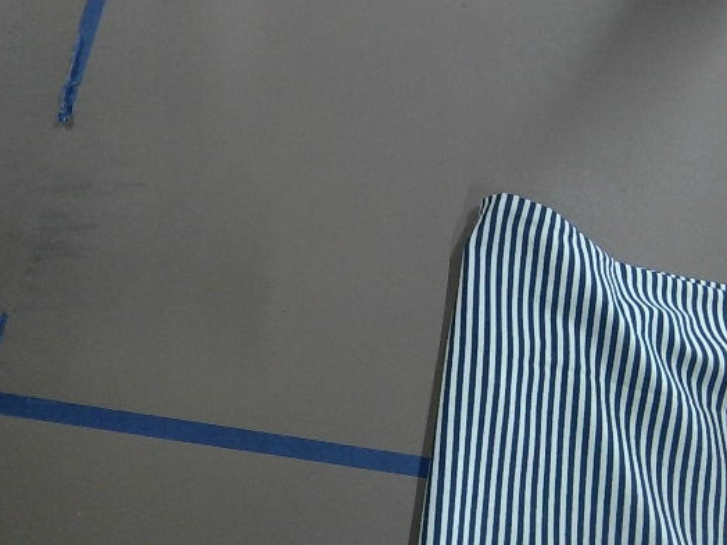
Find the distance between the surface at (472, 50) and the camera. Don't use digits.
Fifteen inches

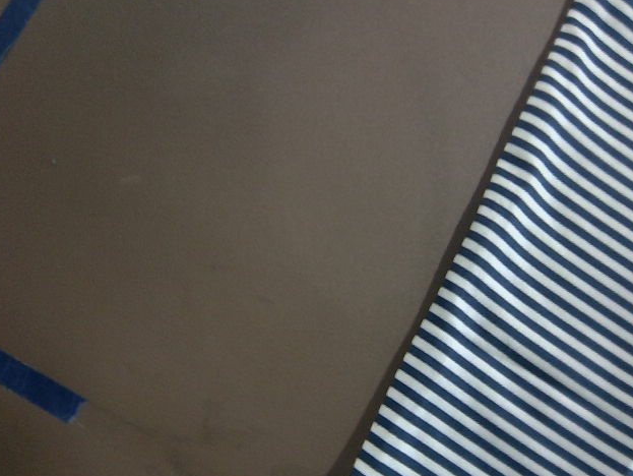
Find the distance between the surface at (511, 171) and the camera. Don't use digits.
Seven inches

